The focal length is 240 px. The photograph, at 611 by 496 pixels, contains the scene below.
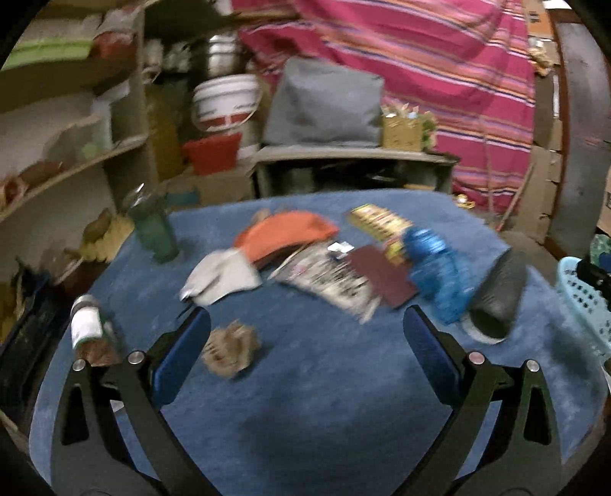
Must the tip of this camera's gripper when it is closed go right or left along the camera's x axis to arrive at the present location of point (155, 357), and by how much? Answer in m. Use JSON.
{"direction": "left", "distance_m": 0.052}

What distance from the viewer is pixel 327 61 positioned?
849mm

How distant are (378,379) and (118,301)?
1.102 feet

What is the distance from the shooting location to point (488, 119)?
95.6 cm

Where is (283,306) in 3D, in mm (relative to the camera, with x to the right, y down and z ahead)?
(-23, 68, 247)

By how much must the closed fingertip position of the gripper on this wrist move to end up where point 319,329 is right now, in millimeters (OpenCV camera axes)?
(14, 48, 88)

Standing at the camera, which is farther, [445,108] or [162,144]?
[445,108]

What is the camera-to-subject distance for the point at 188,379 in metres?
0.17

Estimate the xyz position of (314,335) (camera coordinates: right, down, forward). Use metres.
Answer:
(0.008, 0.088, 0.212)

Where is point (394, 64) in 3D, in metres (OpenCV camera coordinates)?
(0.429, -0.868, 0.839)

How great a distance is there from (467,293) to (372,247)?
0.411 ft

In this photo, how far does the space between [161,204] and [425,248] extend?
332 mm

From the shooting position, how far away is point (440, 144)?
106.6 centimetres

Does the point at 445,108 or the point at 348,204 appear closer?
the point at 348,204

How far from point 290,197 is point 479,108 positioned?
135.1 centimetres

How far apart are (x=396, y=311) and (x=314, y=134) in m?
0.78

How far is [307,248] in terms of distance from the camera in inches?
11.68

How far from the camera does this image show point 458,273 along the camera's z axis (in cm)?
19.9

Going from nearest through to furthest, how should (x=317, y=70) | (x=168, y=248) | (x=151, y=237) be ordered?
(x=151, y=237)
(x=168, y=248)
(x=317, y=70)

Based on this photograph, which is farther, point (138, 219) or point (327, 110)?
point (327, 110)

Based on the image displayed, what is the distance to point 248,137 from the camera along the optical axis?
2.994 ft

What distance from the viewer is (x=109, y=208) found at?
2.166 ft

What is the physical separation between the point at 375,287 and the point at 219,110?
0.91 m

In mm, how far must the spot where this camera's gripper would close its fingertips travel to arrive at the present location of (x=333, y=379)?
90

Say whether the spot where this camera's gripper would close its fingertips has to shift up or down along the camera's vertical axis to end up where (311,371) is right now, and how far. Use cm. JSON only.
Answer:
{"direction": "down", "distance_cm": 7.4}

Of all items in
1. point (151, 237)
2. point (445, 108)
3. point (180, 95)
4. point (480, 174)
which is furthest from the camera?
point (480, 174)

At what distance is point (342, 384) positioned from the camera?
16.5 cm
